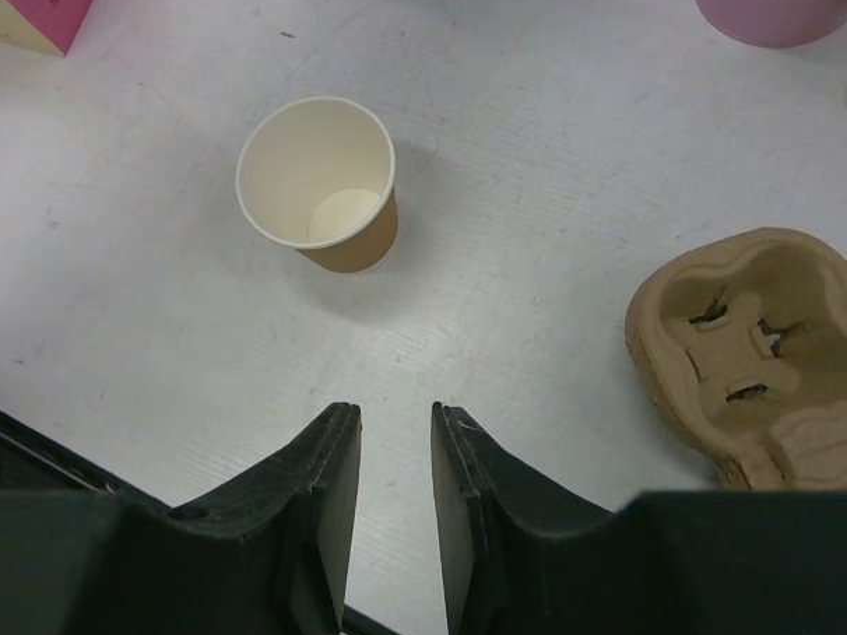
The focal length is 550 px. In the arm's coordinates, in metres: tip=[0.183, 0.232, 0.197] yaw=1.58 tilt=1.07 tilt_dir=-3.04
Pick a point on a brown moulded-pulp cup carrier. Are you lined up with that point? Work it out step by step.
Brown moulded-pulp cup carrier: at (749, 340)
Where the gripper would land if it went straight down: (441, 416)
Offset right in the picture: about 0.171 m
Offset up in the picture: about 0.040 m
Picture right, in the arm's axes = (cos(yaw), sin(yaw)) = (cos(1.58), sin(1.58)) = (-0.009, 1.000)
Picture up, in the arm's axes = (-sin(yaw), cos(yaw)) = (-1.000, -0.009)
Move = offset right * picture right + offset up * picture up = 0.171 * (-0.009, 1.000) + 0.040 * (-1.000, -0.009) = (-0.042, 0.171) m
New position = tip + move = (0.183, 0.232) + (-0.042, 0.171) = (0.141, 0.403) m
Length of the move = sqrt((-0.042)^2 + 0.171^2) = 0.176 m
Lined up (within 0.02 m)? 0.176 >= 0.02, so no
